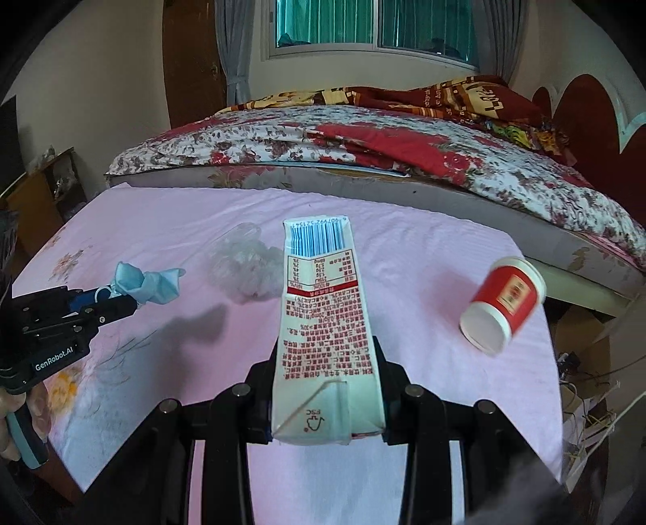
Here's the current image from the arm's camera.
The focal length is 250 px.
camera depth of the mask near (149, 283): 5.9 inches
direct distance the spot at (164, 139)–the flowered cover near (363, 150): 26.5 inches
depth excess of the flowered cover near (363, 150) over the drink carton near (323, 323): 12.2 inches
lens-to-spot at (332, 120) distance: 22.8 inches
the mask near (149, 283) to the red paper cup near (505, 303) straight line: 11.0 inches
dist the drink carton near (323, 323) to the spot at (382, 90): 59.5 inches
